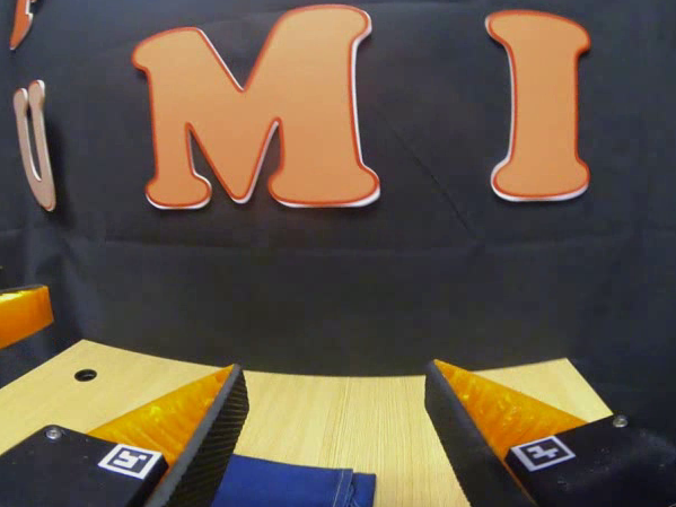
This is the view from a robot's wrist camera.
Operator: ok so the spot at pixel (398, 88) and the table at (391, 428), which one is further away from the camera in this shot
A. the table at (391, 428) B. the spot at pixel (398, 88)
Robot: A
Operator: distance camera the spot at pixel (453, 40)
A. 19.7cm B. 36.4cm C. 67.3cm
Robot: B
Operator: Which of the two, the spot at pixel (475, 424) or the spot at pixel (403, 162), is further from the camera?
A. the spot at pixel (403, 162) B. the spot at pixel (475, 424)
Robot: A
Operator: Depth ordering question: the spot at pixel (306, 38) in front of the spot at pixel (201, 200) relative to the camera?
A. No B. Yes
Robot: B
